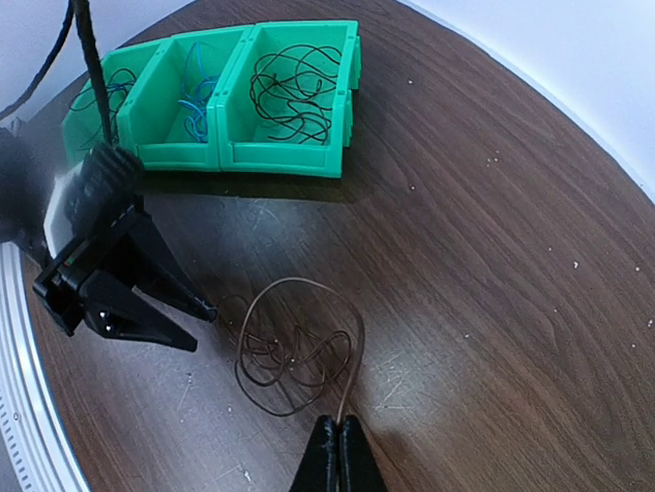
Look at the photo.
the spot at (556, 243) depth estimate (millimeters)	293
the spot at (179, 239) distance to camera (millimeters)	344
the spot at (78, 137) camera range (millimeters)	360
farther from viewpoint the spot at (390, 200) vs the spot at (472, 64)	spot at (472, 64)
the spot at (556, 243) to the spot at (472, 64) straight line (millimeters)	259
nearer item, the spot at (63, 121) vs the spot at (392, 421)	spot at (392, 421)
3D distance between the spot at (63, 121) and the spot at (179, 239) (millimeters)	240
